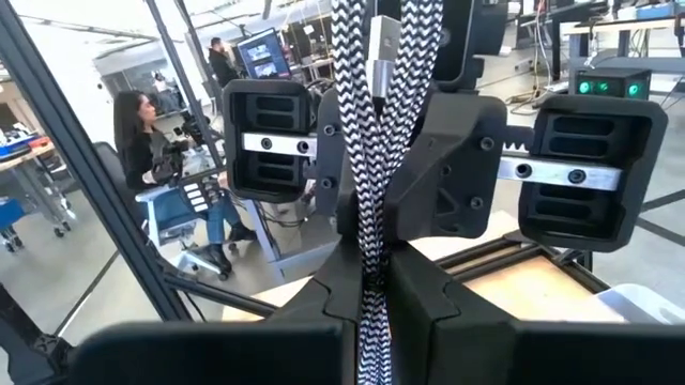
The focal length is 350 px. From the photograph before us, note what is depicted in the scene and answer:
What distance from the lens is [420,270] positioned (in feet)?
0.261

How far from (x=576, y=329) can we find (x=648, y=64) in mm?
3812

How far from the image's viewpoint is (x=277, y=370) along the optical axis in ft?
0.112

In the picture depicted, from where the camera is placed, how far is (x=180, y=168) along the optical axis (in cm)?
199.5

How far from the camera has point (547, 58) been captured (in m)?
4.212

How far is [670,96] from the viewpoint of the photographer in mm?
3015

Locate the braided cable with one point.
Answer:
(374,139)

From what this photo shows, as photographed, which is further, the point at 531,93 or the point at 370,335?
the point at 531,93

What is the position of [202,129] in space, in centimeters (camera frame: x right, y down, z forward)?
(-78.1, -34.2, 195.4)

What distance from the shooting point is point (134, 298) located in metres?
2.590

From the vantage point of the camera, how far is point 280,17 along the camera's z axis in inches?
159.07

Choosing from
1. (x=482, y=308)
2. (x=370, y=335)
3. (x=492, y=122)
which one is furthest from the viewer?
(x=492, y=122)

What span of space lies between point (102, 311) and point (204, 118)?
1747 millimetres

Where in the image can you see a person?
(139,160)

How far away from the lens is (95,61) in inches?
161.30

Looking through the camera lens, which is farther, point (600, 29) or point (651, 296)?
point (600, 29)

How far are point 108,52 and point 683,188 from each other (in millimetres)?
5517

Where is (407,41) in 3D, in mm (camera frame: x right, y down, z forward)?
(15, -35, 81)

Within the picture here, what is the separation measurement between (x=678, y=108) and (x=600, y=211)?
4085 mm
